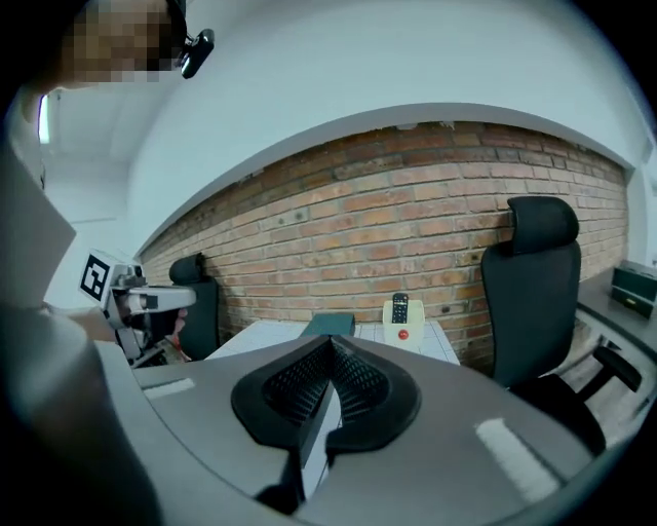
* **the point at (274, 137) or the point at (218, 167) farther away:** The point at (218, 167).
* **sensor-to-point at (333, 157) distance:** 19.1 inches.
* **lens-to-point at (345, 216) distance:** 20.2 inches.
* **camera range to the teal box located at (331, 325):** 19.0 inches.
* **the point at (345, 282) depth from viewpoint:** 21.9 inches.
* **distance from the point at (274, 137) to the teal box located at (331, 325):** 24.7 inches.
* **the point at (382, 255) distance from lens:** 19.8 inches.
